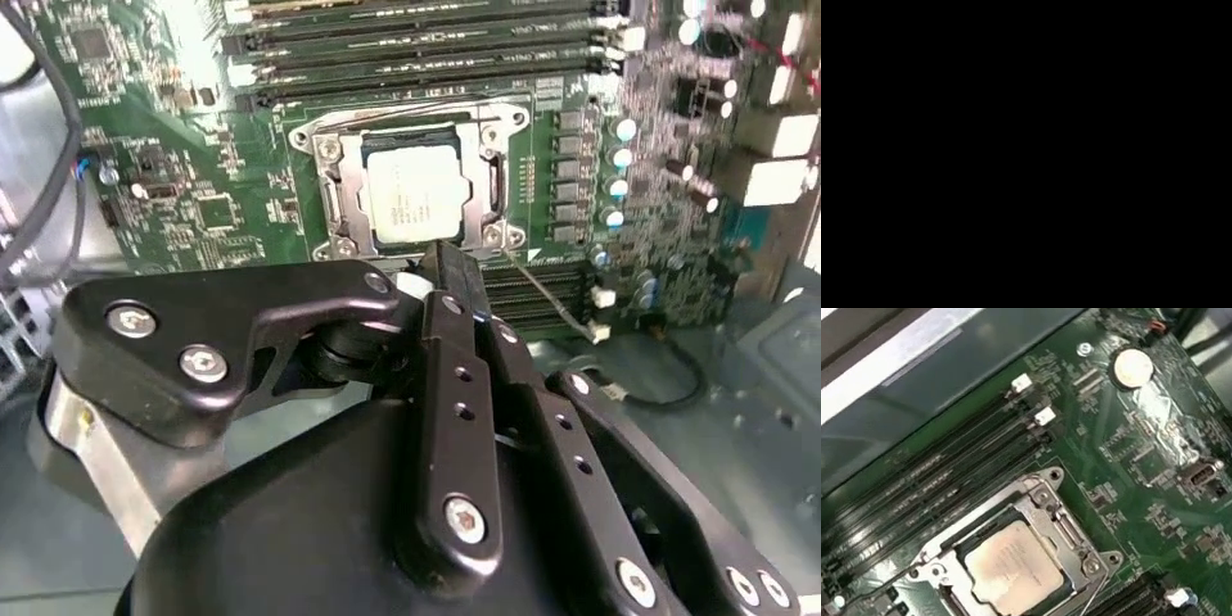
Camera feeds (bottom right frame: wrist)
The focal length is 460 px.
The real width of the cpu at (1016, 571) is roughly 4 cm.
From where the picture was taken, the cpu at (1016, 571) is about 24 cm away.
